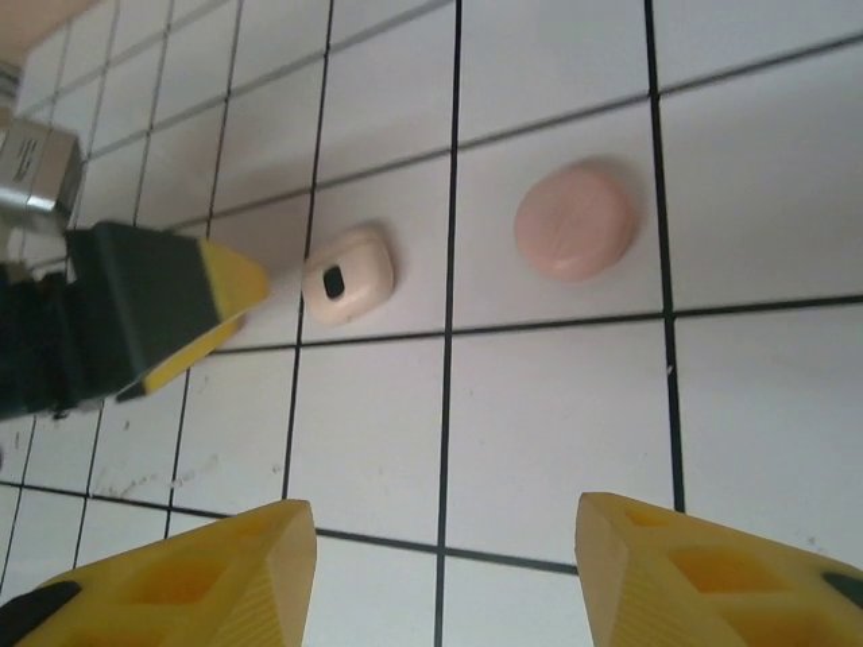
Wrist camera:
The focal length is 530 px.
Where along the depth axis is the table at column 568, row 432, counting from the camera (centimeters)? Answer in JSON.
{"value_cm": 22.2}
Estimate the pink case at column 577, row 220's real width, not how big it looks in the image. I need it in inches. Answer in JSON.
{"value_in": 1.9}
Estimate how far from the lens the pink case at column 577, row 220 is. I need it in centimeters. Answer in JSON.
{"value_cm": 21.7}
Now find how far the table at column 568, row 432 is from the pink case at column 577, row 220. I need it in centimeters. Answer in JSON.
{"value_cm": 8.7}
